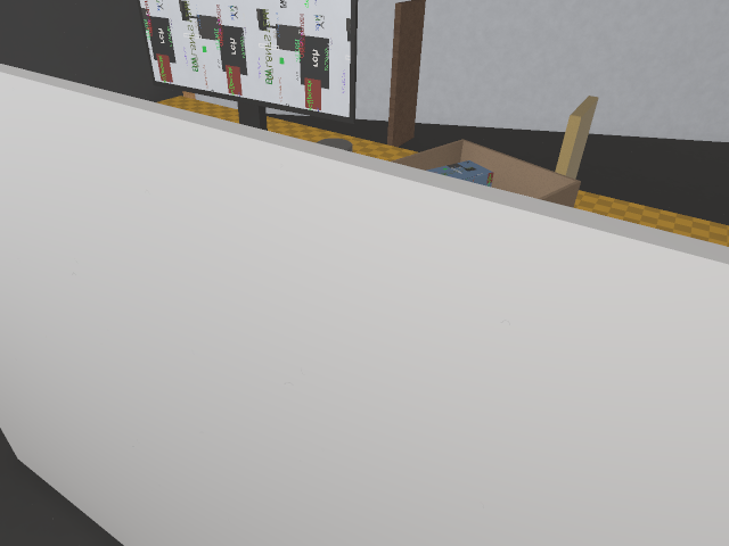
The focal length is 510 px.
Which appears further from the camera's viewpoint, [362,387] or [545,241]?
[362,387]

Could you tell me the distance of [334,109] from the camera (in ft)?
3.171

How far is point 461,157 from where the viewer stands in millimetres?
1032

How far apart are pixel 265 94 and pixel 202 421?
663 millimetres

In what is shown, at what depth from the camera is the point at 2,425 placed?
1324mm

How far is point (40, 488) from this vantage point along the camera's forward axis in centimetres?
135.3

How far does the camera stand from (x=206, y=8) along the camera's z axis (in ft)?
3.236

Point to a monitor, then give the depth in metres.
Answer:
(257,54), 0.983 metres

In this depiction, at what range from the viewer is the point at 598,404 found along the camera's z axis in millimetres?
325

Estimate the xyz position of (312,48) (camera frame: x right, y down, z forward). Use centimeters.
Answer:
(-9.5, -41.1, 92.5)

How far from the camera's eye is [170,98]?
4.787 feet

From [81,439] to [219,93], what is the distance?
756mm

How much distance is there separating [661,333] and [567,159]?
96.24 inches

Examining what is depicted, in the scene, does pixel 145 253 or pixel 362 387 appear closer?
pixel 362 387

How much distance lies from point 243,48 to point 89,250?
22.81 inches

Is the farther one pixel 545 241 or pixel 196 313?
pixel 196 313

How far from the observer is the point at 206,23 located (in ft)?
3.290

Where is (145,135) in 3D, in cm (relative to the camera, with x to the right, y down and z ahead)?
(-19.1, -12.0, 44.1)
